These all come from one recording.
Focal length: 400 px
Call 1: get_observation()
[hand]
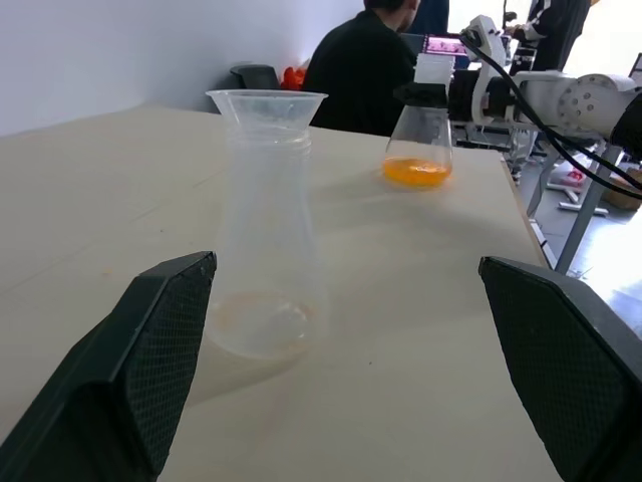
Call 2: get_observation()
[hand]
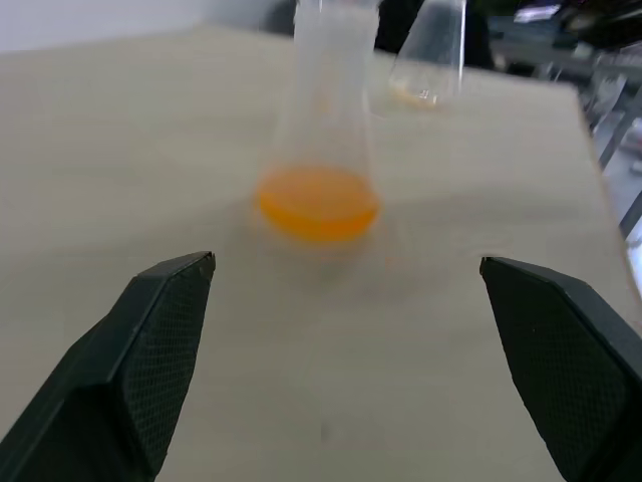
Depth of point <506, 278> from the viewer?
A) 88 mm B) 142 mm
A)
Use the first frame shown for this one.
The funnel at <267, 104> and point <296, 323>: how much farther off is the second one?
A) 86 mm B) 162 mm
A)
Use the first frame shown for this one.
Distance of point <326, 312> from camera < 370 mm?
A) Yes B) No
A)
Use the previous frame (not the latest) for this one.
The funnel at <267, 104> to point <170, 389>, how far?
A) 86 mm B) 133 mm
B)
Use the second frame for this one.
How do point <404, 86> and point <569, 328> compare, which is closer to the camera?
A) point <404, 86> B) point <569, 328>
B)
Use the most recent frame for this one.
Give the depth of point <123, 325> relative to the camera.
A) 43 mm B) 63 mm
B)
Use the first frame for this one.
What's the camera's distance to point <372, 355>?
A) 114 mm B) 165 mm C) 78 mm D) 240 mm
D)
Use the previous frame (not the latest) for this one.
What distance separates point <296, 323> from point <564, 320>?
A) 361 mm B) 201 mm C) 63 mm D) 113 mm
B)
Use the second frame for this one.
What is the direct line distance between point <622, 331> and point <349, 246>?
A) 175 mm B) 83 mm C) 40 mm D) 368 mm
A)
